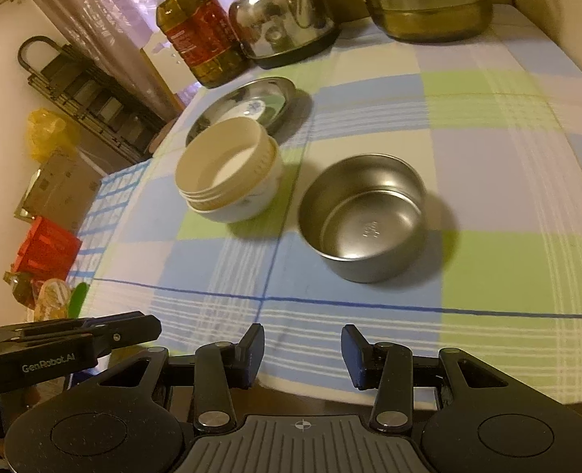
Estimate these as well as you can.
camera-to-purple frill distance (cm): Not visible
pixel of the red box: [47, 247]
